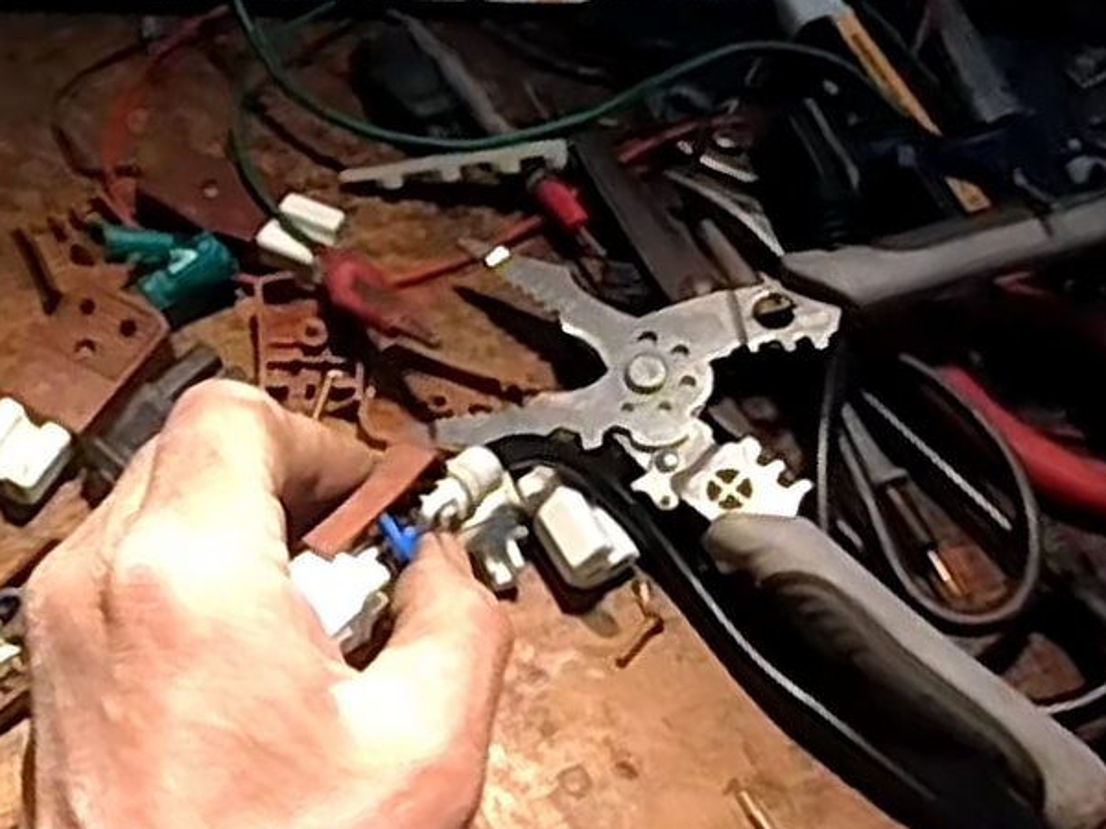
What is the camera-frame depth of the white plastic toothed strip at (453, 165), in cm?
42.6
